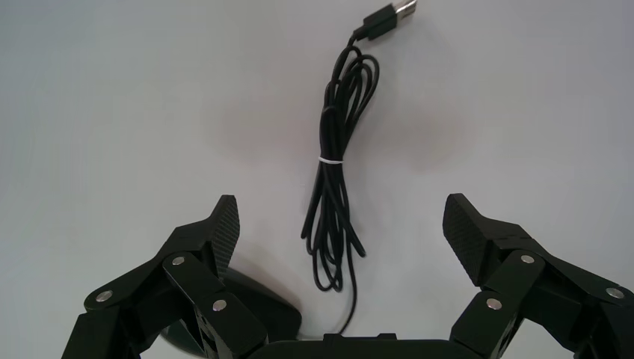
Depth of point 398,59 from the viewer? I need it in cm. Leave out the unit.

19.9

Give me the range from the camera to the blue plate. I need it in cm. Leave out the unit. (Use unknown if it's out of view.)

unknown

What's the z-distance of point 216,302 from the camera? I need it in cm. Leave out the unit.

8.6

